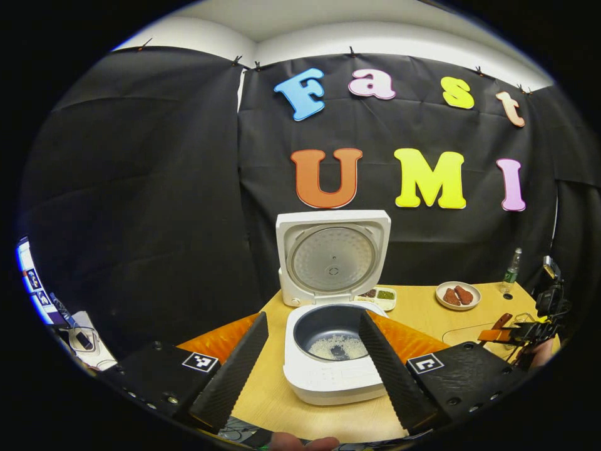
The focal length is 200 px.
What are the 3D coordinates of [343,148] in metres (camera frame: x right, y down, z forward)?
(0.176, -0.373, 0.781)

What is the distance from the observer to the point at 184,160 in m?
0.660

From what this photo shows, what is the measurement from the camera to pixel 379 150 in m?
0.732

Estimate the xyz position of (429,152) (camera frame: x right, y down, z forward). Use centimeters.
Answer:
(52.8, -35.4, 65.6)

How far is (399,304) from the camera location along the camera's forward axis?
584 millimetres

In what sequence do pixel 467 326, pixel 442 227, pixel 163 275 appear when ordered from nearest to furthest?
pixel 467 326, pixel 163 275, pixel 442 227

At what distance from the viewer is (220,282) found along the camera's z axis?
32.44 inches

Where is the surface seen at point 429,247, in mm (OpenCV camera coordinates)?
(557, 110, 730)

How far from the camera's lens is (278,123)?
2.717ft

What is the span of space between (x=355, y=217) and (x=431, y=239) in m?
0.589

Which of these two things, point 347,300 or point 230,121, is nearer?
point 347,300

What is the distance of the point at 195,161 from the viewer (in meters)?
0.700

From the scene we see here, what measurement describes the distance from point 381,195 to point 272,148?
0.541 metres

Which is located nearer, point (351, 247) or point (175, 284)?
point (351, 247)

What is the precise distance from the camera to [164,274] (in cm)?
61.7

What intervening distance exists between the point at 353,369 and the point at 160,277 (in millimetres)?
724

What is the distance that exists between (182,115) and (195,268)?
2.361 feet

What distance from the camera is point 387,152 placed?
0.722 m

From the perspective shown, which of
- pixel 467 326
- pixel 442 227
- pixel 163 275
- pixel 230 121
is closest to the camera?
pixel 467 326

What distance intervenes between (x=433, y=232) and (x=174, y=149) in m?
1.128

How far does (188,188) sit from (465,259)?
4.065 feet

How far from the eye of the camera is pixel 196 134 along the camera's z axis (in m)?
0.674
